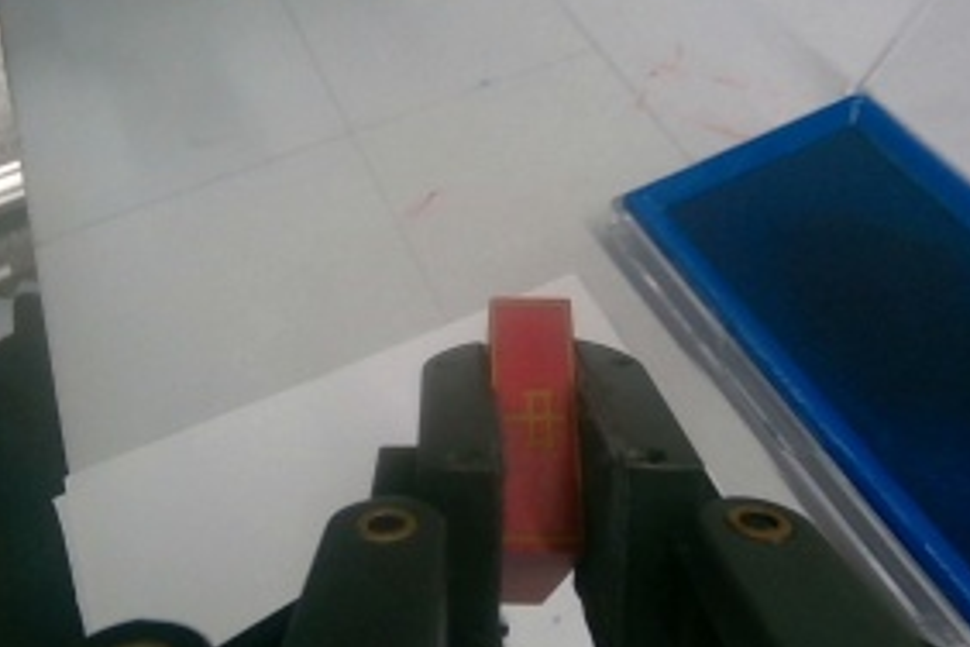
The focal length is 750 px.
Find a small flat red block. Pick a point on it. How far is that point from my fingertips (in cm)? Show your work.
Where the fingertips would meet: at (518, 407), depth ≈ 11.2 cm
Small flat red block: at (531, 445), depth ≈ 9.0 cm
Forward = object depth − fingertip depth = 9.0 − 11.2 = -2.2 cm
Right of the fingertips ≈ 0.0 cm
Down from the fingertips ≈ 0.3 cm
Total distance = √(forward² + right² + down²) = √((-2.2)² + 0.0² + 0.3²) = 2.2 cm
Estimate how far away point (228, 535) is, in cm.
18.2
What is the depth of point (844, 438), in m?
0.167
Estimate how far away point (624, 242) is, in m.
0.214
